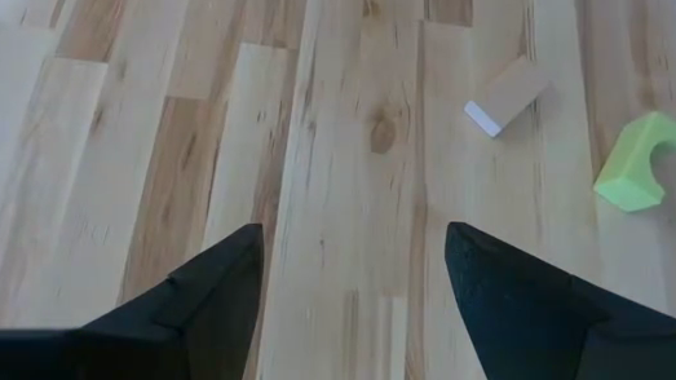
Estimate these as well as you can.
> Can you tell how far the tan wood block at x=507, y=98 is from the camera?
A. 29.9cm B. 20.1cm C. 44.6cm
A
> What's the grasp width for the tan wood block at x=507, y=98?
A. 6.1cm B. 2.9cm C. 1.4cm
B
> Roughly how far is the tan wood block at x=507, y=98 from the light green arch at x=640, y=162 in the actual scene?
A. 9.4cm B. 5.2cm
A
